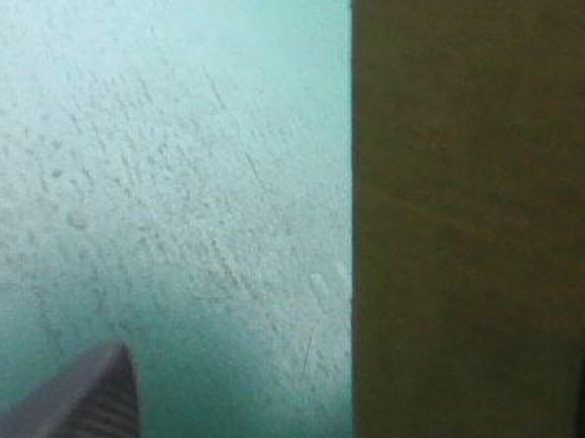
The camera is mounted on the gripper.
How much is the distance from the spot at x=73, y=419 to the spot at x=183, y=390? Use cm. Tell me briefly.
The distance of the spot at x=73, y=419 from the spot at x=183, y=390 is about 29.4 cm.
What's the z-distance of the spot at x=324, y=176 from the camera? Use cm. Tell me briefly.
The distance from the camera to the spot at x=324, y=176 is 52.0 cm.
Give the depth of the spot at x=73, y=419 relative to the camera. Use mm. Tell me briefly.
Seen from the camera, the spot at x=73, y=419 lies at a depth of 97 mm.
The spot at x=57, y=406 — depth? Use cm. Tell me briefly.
The estimated depth of the spot at x=57, y=406 from the camera is 9.7 cm.
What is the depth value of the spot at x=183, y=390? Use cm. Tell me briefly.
The spot at x=183, y=390 lies at roughly 38.4 cm from the camera.
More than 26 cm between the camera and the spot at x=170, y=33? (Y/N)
Y.
